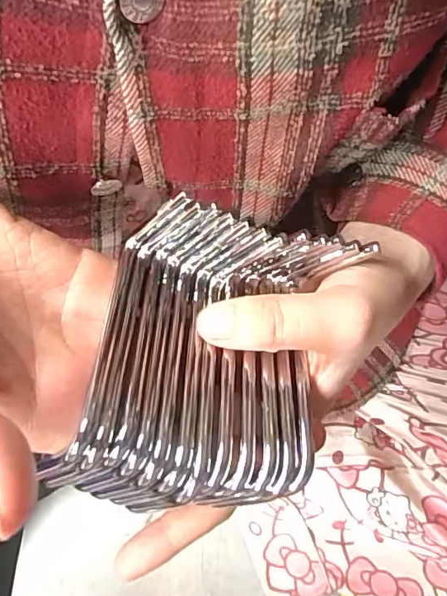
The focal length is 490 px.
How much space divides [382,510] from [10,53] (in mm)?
417

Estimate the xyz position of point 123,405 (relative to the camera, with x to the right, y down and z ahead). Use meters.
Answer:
(-0.034, 0.035, 0.170)

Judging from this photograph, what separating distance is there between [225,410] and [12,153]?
0.14 metres

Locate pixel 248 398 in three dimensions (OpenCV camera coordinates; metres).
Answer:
(0.009, 0.036, 0.185)

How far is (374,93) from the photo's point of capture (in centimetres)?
19.4

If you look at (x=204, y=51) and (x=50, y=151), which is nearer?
(x=204, y=51)

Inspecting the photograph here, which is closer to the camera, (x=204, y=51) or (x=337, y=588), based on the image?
(x=204, y=51)

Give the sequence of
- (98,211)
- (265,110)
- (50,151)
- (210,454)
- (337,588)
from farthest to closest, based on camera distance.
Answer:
(337,588) → (98,211) → (50,151) → (265,110) → (210,454)

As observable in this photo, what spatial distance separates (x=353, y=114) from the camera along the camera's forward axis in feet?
0.66

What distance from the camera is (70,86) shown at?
189 millimetres

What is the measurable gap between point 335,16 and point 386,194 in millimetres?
104

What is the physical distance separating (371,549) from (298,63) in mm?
433

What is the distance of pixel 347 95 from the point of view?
19.2cm

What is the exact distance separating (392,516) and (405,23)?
0.38 m

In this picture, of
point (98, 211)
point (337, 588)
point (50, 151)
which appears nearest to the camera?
point (50, 151)

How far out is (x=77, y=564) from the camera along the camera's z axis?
477mm

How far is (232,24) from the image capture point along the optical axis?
0.536ft

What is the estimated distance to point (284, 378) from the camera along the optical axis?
0.630ft

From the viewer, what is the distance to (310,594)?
461 millimetres

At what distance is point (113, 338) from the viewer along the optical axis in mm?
180

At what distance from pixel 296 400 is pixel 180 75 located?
13.2cm

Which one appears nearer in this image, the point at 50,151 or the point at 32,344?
the point at 32,344

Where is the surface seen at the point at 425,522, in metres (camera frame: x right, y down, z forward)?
(0.160, 0.175, 0.403)
